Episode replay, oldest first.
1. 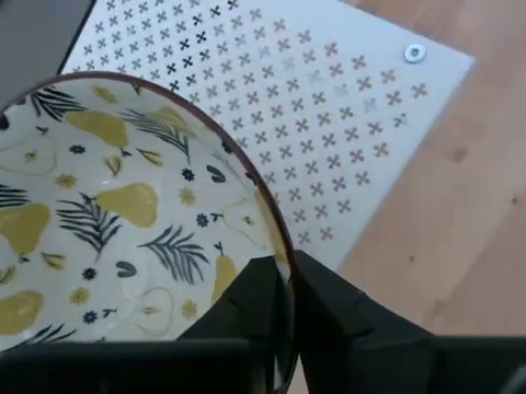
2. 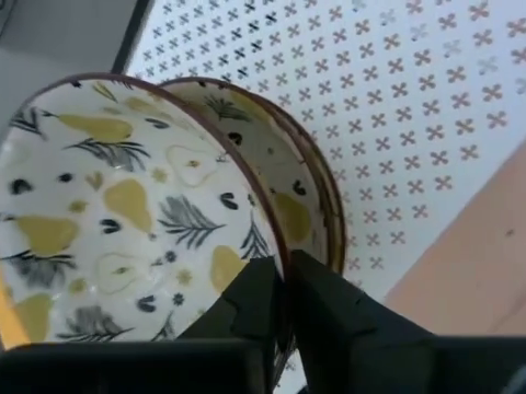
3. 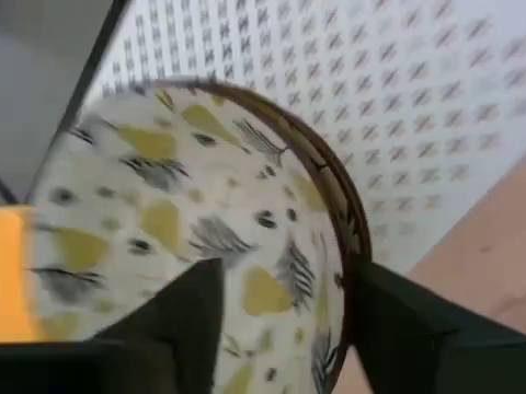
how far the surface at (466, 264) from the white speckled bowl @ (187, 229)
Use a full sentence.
A string stretched from the surface at (466, 264) to the white speckled bowl @ (187, 229) would measure 9.4 in.
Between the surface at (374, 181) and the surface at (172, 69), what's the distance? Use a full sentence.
Measured point to point, the surface at (374, 181) and the surface at (172, 69) are 5.2 in apart.
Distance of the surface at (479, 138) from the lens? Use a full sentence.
The surface at (479, 138) lies at roughly 5.8 in from the camera.
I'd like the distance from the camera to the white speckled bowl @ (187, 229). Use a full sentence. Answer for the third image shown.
The white speckled bowl @ (187, 229) appears at a camera distance of 5.0 in.
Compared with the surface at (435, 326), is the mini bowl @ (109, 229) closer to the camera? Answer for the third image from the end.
Yes.
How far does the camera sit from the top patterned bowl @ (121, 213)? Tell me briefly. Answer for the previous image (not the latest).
The depth of the top patterned bowl @ (121, 213) is 5.8 in.
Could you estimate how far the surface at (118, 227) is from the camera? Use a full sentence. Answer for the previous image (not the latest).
The camera is separated from the surface at (118, 227) by 5.8 in.
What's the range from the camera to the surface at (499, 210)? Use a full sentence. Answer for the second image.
The camera sees the surface at (499, 210) at a depth of 10.7 in.
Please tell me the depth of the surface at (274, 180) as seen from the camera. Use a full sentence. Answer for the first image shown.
The z-distance from the camera to the surface at (274, 180) is 7.5 in.
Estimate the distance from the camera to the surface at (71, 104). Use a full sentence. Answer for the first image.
In camera coordinates, the surface at (71, 104) has a depth of 4.5 in.
